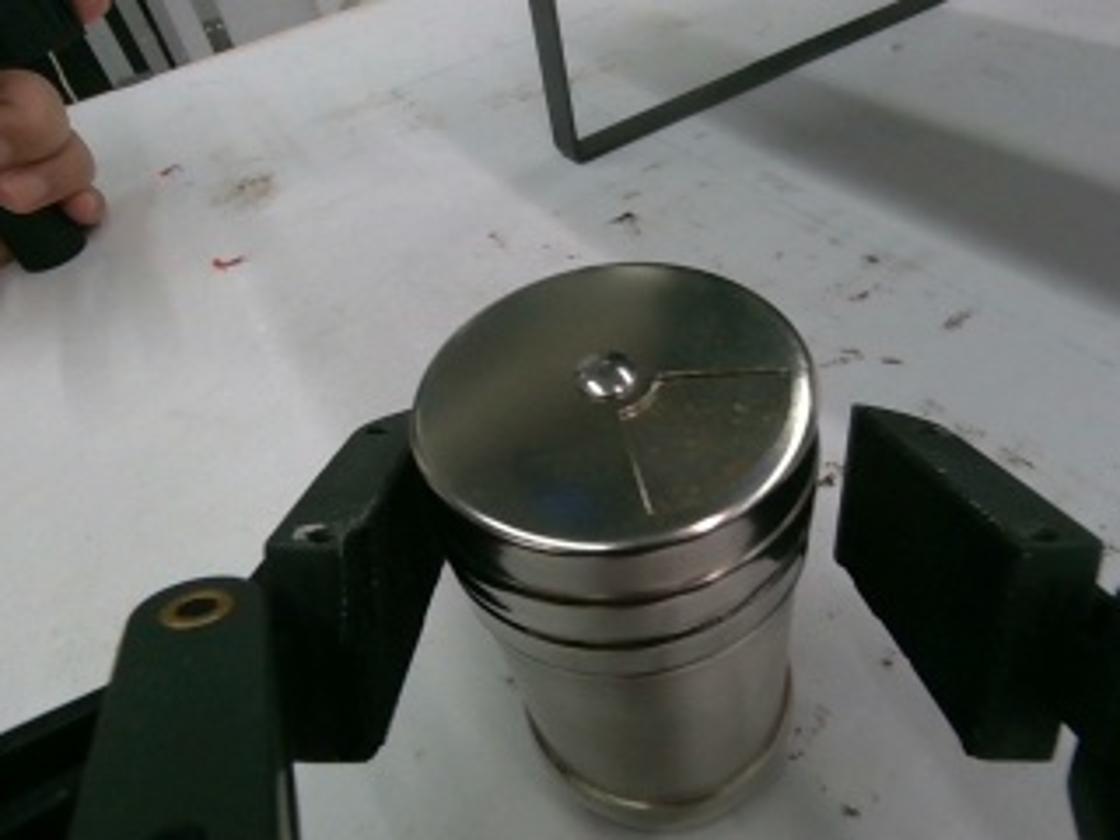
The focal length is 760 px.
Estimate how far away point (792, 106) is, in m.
0.28
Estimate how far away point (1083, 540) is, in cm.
6.7
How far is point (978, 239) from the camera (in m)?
0.21
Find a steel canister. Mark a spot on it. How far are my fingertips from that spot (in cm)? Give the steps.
Where the fingertips would meet: pixel (633, 462), depth ≈ 11.2 cm
Steel canister: pixel (617, 446), depth ≈ 7.2 cm
Ahead = object depth − fingertip depth = 7.2 − 11.2 = -4.0 cm
Right of the fingertips ≈ -0.5 cm
Down from the fingertips ≈ -0.4 cm
Straight-line distance = √(ahead² + right² + down²) = √((-4.0)² + (-0.5)² + (-0.4)²) = 4.1 cm
